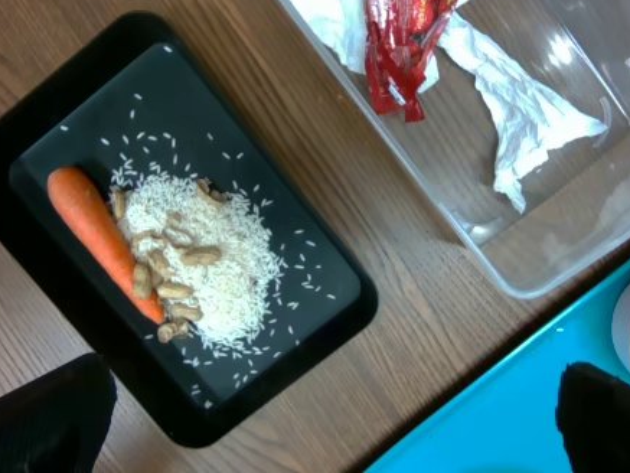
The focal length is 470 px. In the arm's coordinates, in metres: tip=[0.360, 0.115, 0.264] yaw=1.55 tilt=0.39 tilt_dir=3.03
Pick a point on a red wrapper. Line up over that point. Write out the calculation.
Red wrapper: at (408, 19)
Going straight down, the gripper lands at: (324, 235)
Gap right in the picture ≈ 0.056 m
Gap up in the picture ≈ 0.152 m
Picture right, in the arm's axes = (cos(yaw), sin(yaw)) = (cos(1.55), sin(1.55)) = (0.021, 1.000)
Picture up, in the arm's axes = (-sin(yaw), cos(yaw)) = (-1.000, 0.021)
Move = gap right * picture right + gap up * picture up = 0.056 * (0.021, 1.000) + 0.152 * (-1.000, 0.021) = (-0.151, 0.059) m
New position = tip + move = (0.360, 0.115) + (-0.151, 0.059) = (0.209, 0.174) m
Distance to move = sqrt((-0.151)^2 + 0.059^2) = 0.162 m
Lined up already (within 0.02 m)? 0.162 >= 0.02, so no
